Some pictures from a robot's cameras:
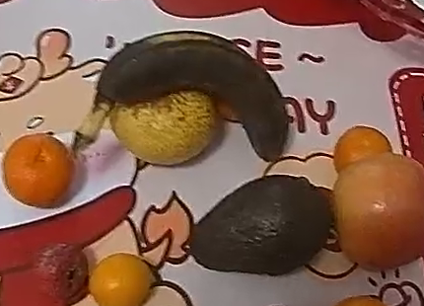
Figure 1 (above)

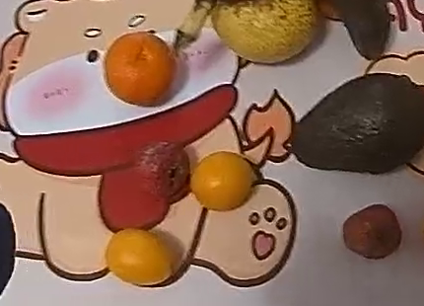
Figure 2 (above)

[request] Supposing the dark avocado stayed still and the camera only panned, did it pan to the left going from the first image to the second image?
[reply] yes
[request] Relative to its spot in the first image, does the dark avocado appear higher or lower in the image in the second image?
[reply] higher
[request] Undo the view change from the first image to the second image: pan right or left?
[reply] right
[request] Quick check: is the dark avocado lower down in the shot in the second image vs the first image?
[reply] no
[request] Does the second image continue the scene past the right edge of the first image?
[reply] no
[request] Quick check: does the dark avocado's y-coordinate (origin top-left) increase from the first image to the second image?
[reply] no
